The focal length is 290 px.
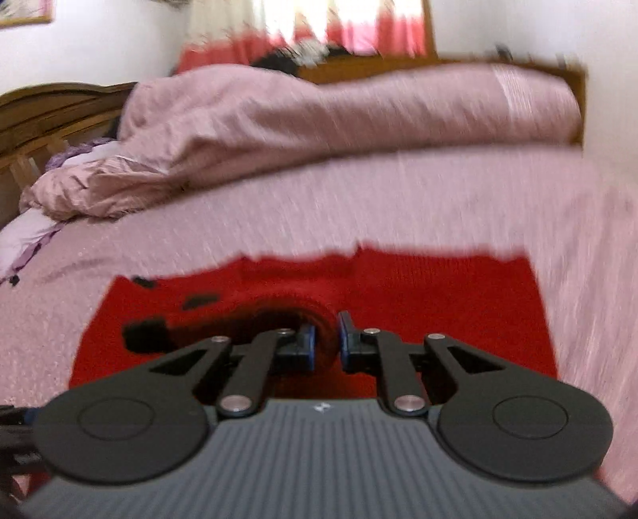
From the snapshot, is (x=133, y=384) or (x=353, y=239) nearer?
(x=133, y=384)

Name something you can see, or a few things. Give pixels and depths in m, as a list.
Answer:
- sweater [438, 303]: 0.221 m

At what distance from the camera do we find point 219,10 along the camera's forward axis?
1.903 meters

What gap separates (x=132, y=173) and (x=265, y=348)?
68.0 cm

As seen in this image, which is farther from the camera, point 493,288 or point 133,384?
point 493,288

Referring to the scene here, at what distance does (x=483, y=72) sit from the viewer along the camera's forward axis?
2.143ft

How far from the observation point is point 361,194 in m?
0.466

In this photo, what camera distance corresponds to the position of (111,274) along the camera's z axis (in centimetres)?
37.2

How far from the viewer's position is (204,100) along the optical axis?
910 mm

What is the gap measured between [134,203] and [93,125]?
1237mm

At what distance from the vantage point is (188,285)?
11.85 inches

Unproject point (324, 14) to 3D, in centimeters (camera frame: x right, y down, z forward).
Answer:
(1.2, -202.8, 204.1)

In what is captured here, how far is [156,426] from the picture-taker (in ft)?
0.142

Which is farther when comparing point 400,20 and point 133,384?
point 400,20

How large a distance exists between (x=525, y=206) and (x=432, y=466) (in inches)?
16.80

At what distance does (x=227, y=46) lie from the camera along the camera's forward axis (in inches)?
81.08

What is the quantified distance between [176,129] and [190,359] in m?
0.727

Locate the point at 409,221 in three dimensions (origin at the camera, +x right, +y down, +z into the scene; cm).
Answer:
(11.1, -2.9, 37.2)
